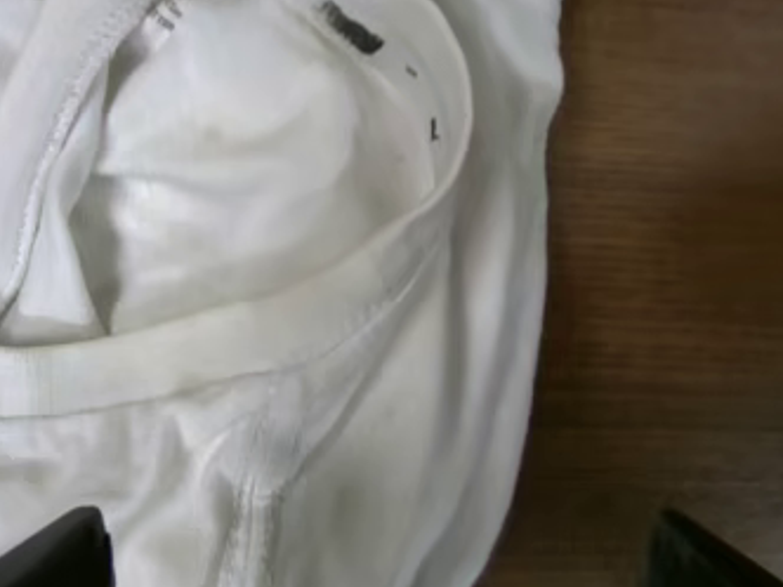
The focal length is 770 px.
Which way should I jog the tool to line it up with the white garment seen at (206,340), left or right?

Left.

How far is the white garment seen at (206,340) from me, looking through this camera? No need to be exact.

Roughly 165 mm.

